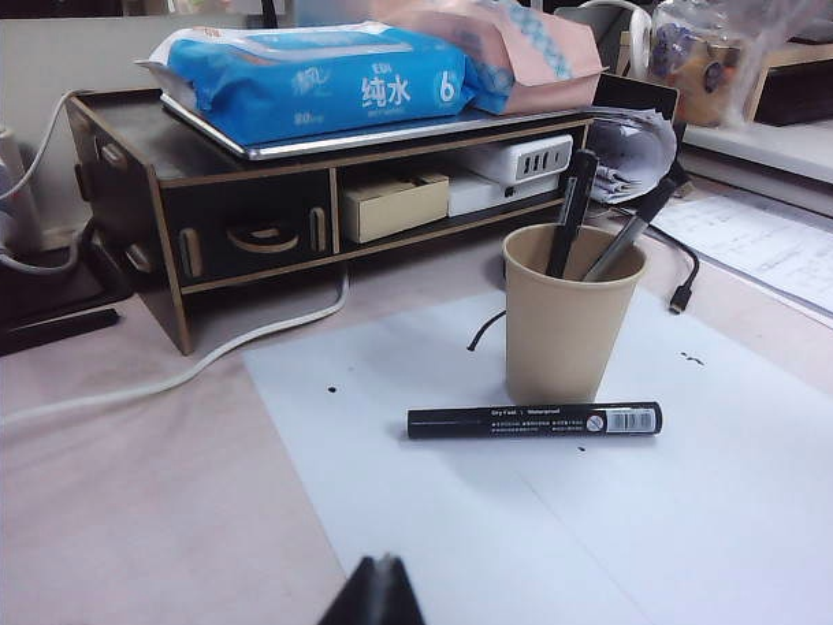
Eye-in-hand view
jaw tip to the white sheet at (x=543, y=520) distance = 8.3 inches
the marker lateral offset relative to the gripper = 2.2 inches to the right
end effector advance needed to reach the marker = 7.9 inches
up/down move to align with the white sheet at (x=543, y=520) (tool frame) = 5.5 inches down
